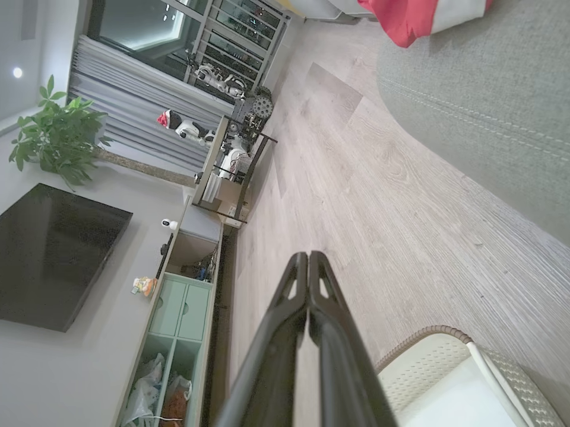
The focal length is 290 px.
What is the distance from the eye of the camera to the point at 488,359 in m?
0.35

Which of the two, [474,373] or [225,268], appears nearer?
[474,373]

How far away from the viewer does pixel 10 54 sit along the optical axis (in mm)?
2949

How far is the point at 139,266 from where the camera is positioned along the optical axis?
2.39 meters

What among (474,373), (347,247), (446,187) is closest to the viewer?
(474,373)

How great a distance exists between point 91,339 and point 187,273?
0.79 metres

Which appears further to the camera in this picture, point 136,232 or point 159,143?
point 159,143

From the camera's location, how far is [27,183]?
2.79 metres

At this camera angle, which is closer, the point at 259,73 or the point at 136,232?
the point at 136,232

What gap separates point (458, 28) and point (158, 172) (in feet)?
10.40

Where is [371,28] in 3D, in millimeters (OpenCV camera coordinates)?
(413, -887, 1380)

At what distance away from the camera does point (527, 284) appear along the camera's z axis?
444mm

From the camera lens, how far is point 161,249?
2.45 m

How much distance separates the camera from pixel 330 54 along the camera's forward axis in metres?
1.87

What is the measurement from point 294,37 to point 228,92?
3.245ft

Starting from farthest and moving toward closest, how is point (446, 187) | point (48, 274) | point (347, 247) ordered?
point (48, 274) > point (347, 247) > point (446, 187)

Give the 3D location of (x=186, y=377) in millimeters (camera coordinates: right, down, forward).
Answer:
(-545, 918, 1688)

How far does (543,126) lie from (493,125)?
0.127 feet

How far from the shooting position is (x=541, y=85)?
16.9 cm

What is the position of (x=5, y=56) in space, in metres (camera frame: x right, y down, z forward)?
(-2.677, -1.513, 2.899)

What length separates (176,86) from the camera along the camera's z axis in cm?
359.3

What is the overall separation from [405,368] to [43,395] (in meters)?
1.89

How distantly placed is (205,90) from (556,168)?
410.6cm
